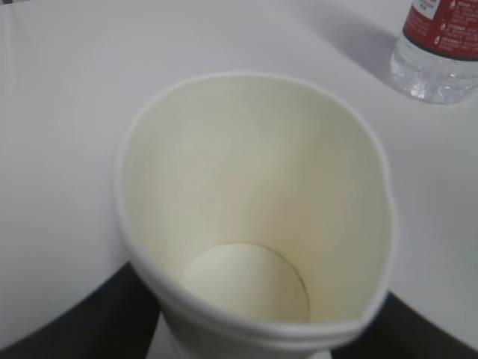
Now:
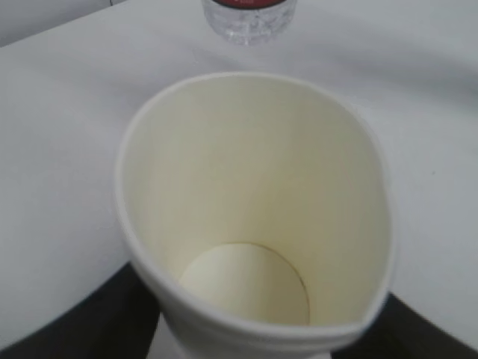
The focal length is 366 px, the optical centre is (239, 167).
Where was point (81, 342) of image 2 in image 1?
on the gripper
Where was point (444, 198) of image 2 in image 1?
out of view
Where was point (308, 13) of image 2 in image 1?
out of view
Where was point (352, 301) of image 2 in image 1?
on the gripper
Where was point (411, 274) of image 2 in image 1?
out of view
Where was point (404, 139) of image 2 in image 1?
out of view
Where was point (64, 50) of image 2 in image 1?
out of view
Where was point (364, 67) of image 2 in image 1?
out of view
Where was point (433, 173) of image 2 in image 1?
out of view
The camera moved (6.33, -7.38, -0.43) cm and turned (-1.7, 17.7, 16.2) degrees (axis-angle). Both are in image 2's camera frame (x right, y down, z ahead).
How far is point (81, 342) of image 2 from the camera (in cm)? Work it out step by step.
In image 1: it moves with the camera, so can't triangulate
Estimated depth ≈ 6.9 cm
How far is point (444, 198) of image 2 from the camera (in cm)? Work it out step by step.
In image 1: out of view, so can't triangulate
Estimated depth ≈ 27.4 cm
